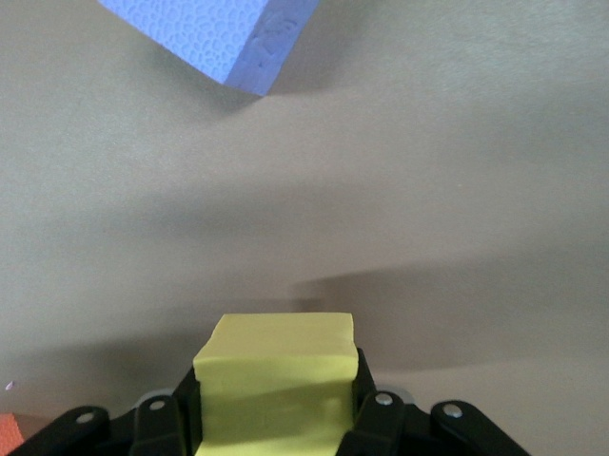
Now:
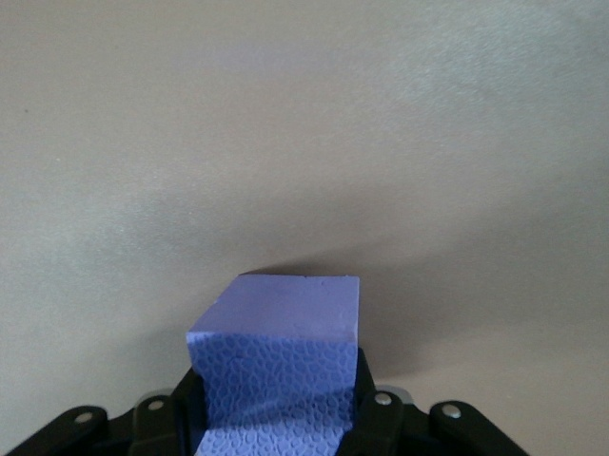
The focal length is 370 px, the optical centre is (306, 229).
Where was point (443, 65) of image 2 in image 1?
out of view
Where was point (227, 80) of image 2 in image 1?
out of view
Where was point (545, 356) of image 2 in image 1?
[501, 147]
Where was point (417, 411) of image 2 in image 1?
on the gripper
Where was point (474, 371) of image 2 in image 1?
[434, 155]
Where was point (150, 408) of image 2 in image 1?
on the gripper
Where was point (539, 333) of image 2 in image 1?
[500, 122]
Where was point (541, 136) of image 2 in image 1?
out of view
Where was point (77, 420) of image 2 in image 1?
on the gripper
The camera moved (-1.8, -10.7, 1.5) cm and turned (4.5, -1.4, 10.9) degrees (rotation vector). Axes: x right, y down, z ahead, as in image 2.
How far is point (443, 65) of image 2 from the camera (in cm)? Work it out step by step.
Same point in image 1: out of view, so can't triangulate
Depth ≈ 15.4 cm
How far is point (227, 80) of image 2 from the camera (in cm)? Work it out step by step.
Same point in image 1: out of view, so can't triangulate
Depth ≈ 16.6 cm
